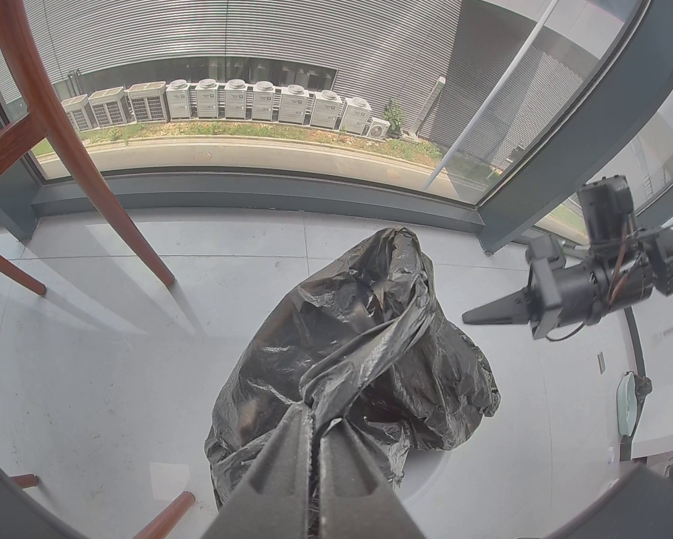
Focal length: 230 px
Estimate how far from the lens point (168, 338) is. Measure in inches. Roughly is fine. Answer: Close to 14 in.
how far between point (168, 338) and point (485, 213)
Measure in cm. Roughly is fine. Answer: I get 97 cm.
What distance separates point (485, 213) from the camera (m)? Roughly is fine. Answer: Estimated at 0.75 m.
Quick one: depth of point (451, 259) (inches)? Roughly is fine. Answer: Estimated at 27 in.
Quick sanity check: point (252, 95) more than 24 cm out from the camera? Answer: yes
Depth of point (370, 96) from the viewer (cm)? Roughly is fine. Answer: Point (370, 96) sits about 41 cm away.
